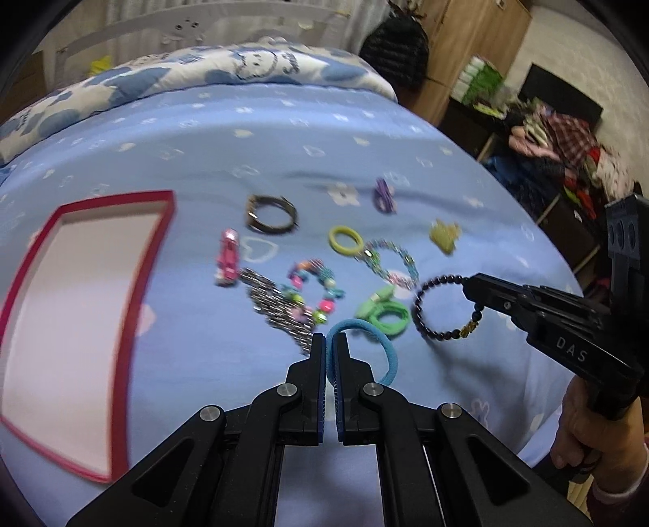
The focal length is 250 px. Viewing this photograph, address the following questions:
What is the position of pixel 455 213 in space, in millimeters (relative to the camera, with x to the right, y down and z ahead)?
(207, -103, 361)

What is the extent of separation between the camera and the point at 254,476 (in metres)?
0.04

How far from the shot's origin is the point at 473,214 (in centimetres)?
37.5

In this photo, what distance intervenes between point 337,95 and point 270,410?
97.9 cm

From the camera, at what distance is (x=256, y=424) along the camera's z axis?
0.06 meters

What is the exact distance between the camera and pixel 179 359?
155 millimetres

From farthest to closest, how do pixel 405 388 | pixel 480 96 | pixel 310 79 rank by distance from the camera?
pixel 480 96, pixel 310 79, pixel 405 388

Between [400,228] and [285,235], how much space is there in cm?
14.7

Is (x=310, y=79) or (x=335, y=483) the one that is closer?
(x=335, y=483)

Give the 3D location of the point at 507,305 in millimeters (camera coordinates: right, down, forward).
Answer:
(118, 19, 133)

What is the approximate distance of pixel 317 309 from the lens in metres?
0.21

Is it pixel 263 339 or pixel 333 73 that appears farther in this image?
pixel 333 73

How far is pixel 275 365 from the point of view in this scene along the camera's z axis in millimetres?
170

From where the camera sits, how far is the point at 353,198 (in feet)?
1.07

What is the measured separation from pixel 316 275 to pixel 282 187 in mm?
147

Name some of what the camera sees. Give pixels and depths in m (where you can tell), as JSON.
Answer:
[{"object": "blue hair tie", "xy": [390, 355]}, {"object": "bed", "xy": [243, 154], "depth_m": 0.347}]

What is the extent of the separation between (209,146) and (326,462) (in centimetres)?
45.5

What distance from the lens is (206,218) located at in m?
0.25
